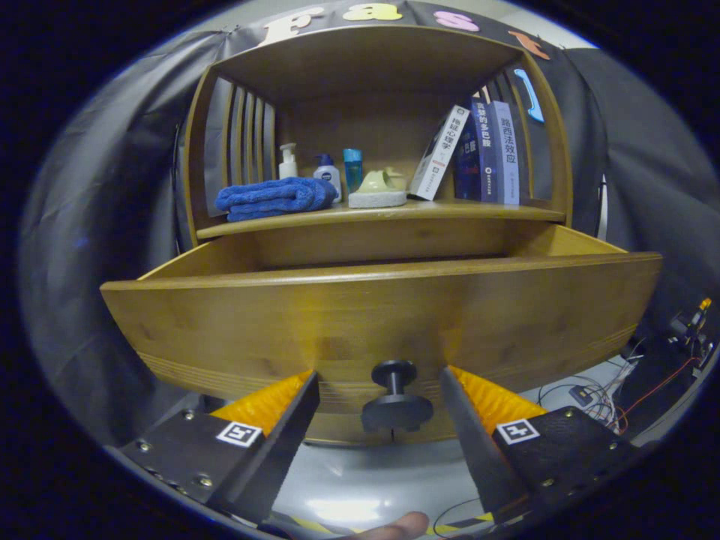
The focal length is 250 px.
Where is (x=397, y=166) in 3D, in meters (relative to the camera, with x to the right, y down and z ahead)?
(0.089, -0.303, 0.571)

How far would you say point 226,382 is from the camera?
0.531ft

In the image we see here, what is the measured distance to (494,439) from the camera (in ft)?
0.20

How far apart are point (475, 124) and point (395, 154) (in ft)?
0.80

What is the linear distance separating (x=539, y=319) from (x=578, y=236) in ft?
0.58

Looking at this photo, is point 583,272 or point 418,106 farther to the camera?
point 418,106

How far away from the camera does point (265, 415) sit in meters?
0.09

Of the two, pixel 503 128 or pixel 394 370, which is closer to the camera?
pixel 394 370

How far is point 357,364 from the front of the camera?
141mm

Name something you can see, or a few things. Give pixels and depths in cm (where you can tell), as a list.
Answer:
- folded blue towel (273, 199): 32.9 cm
- tabletop (378, 214): 28.1 cm
- wooden cabinet (378, 67)
- drawer (378, 315): 12.8 cm

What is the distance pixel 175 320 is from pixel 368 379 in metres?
0.15

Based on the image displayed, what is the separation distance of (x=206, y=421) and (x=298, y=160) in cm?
66.0

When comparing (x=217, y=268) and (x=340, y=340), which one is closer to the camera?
(x=340, y=340)

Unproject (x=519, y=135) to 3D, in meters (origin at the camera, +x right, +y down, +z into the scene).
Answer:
(0.280, -0.290, 0.310)

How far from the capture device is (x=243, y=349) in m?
0.14

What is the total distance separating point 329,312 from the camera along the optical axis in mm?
129

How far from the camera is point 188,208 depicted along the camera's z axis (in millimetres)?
284

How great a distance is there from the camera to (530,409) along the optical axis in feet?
0.24
